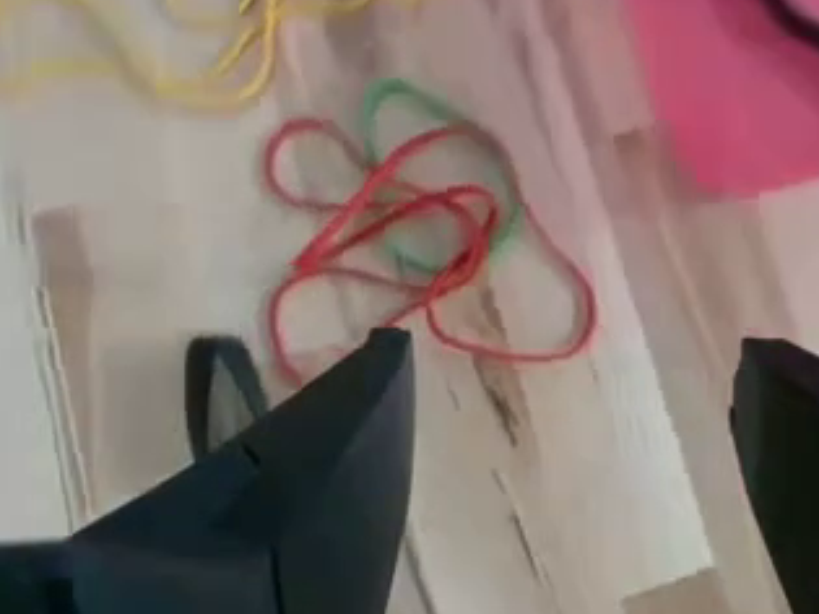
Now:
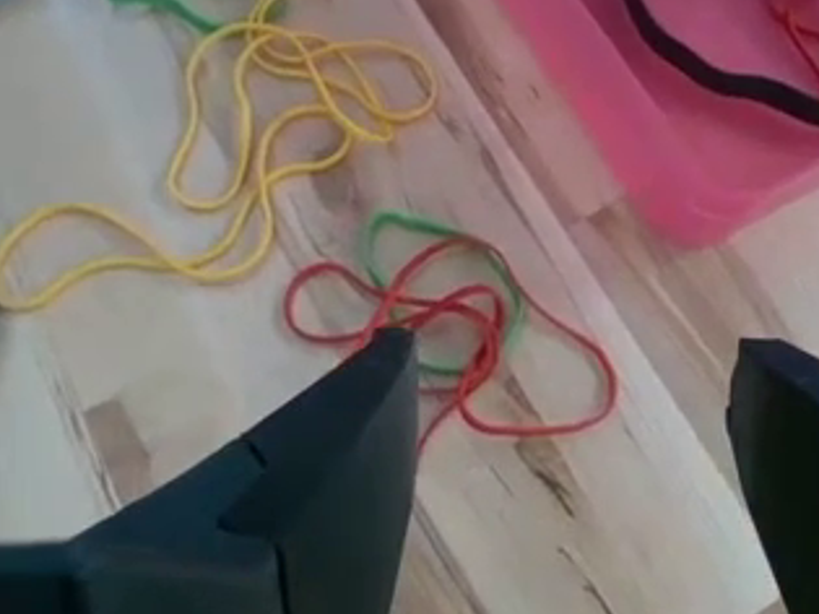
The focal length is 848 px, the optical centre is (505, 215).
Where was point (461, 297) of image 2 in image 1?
[456, 195]
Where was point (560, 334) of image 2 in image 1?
[550, 256]
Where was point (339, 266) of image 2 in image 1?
[333, 126]
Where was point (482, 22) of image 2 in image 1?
out of view
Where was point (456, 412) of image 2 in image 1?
[421, 312]
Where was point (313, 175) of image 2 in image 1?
[327, 16]
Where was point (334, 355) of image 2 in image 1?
[310, 227]
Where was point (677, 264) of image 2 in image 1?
[692, 209]
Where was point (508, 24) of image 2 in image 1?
out of view
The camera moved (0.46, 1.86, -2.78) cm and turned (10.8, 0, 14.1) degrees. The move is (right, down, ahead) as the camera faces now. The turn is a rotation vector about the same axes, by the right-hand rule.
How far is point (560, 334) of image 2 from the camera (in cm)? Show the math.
Same point in image 1: (550, 256)
Lens distortion: small
Without the rotation = (550, 256) rotated by (-10.8, 0, -14.1) degrees = (580, 405)
Disparity in y = 405 − 334 = 71 px
Pixels from centre = 405 − 215 = 190 px
Depth = (focal length × move down − pixels from centre × move ahead) / disparity = (848 × 1.86 − 190 × (-2.78)) / 71 = (1577.28 − (-528.2)) / 71 = 2105.48 / 71 = 29.7 cm
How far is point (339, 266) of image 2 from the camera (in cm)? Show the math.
Same point in image 1: (333, 126)
Lens distortion: small
Without the rotation = (333, 126) rotated by (-10.8, 0, -14.1) degrees = (336, 330)
Disparity in y = 330 − 266 = 64 px
Pixels from centre = 330 − 215 = 115 px
Depth = (focal length × move down − pixels from centre × move ahead) / disparity = (848 × 1.86 − 115 × (-2.78)) / 64 = (1577.28 − (-319.7)) / 64 = 1896.98 / 64 = 29.6 cm
